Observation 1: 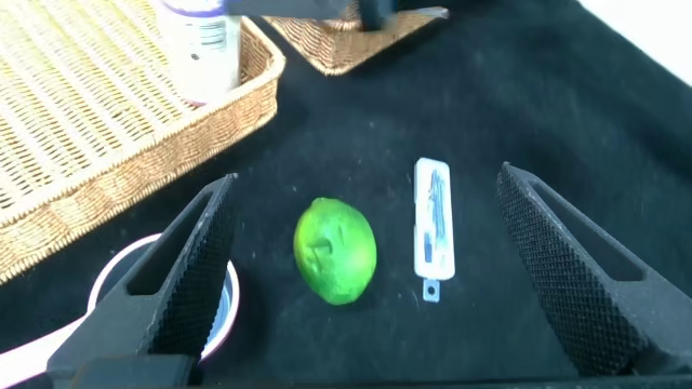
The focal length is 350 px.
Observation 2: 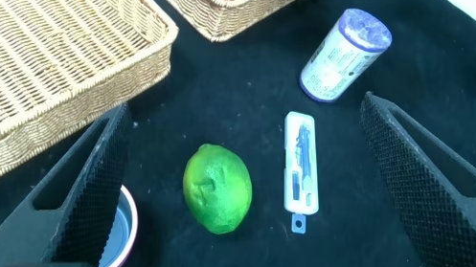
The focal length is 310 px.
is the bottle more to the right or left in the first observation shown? left
